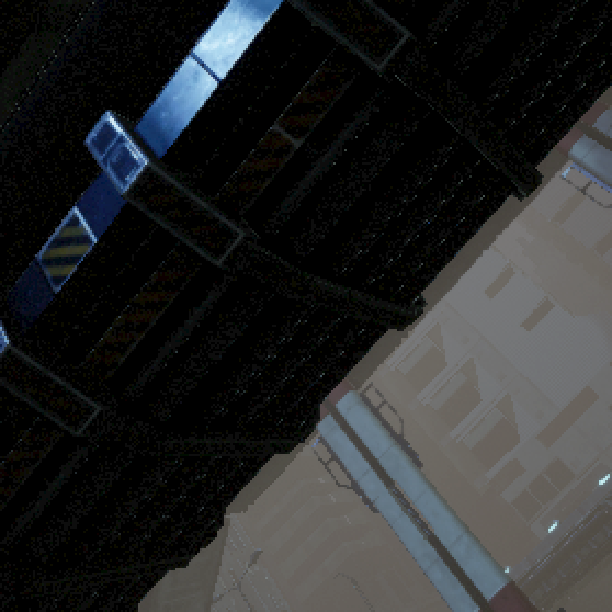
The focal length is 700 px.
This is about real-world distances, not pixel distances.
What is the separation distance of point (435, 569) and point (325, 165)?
24956mm

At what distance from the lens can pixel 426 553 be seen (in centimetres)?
2685

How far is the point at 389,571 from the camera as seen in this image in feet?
276

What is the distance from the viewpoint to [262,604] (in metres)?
63.5

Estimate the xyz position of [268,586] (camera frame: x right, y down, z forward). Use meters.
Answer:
(-3.79, 22.92, 65.60)

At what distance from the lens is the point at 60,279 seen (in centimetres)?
393

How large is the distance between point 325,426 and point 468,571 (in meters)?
6.75

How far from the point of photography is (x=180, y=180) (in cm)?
366

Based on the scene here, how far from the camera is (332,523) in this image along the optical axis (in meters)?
85.6

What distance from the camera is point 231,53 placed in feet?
11.5

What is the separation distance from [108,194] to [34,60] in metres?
1.22

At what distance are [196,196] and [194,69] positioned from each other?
71 centimetres

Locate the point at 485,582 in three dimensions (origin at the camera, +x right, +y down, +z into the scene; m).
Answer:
(5.51, 8.48, 25.81)

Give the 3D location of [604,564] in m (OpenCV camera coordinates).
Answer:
(22.52, 19.06, 63.36)

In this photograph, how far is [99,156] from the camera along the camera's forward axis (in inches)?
147

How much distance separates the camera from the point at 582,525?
163 feet
